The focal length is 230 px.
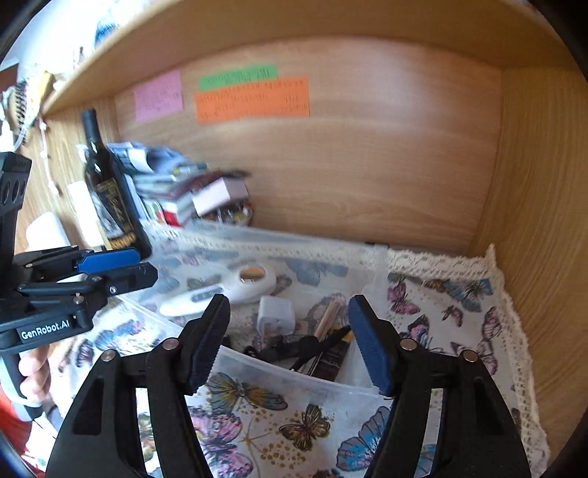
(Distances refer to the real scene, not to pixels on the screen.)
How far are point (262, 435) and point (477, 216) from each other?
0.439 m

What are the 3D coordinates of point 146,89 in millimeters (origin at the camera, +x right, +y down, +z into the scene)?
(-299, -324, 324)

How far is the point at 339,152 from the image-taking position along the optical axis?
32.6cm

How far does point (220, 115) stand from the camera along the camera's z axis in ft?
1.106

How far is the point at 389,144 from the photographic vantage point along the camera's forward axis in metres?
0.294

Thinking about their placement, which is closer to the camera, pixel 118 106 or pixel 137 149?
pixel 137 149

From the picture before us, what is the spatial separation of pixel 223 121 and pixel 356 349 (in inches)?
15.53

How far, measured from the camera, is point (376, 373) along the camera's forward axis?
0.228 feet

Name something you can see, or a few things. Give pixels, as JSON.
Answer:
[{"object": "clear plastic bin", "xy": [279, 363]}]

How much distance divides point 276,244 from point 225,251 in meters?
0.084

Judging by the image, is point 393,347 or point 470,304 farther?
point 470,304

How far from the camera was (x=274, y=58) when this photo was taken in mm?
259

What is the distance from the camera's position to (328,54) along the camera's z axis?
237 millimetres

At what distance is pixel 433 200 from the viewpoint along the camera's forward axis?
0.314 meters

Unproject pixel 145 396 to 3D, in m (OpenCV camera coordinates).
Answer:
(-0.148, 0.157, 0.159)

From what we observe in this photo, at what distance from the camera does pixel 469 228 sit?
0.311 m

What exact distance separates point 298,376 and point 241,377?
0.093m

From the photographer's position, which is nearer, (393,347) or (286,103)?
(393,347)
